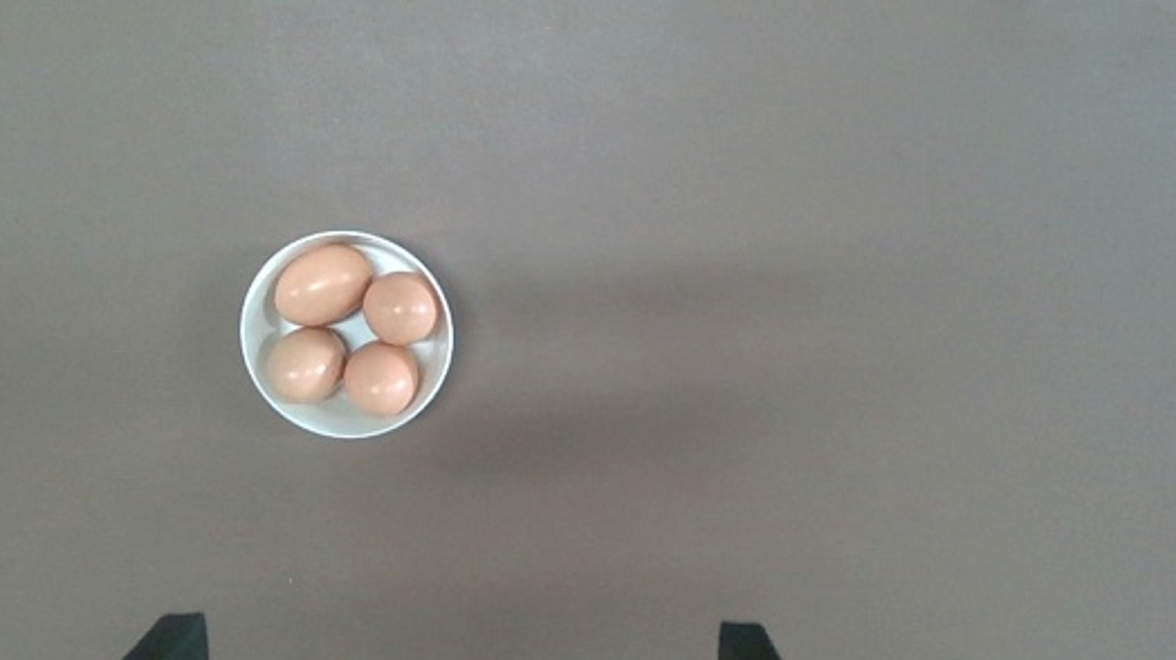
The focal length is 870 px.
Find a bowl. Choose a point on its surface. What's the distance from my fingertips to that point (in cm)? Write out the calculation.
Where the fingertips would meet: at (471, 640), depth ≈ 16.4 cm
Bowl: at (335, 416), depth ≈ 50.5 cm
Forward = object depth - fingertip depth = 50.5 - 16.4 = 34.1 cm
Right of the fingertips ≈ -10.1 cm
Down from the fingertips ≈ -0.6 cm
Distance = sqrt(forward^2 + right^2 + down^2) = sqrt(34.1^2 + (-10.1)^2 + (-0.6)^2) = 35.6 cm
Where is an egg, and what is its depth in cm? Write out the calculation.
Location: (380, 376)
Opposite edges: (343, 372), (416, 386)
Apparent span = sqrt((416 - 343)^2 + (386 - 372)^2) = 74 px
Real span ≈ 4.3 cm
Distance from the camera = focal length * real span / apparent span = 870 * 4.3 / 74 = 50.6 cm
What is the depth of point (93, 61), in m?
0.50
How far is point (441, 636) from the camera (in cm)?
57.4
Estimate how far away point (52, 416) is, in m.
0.54
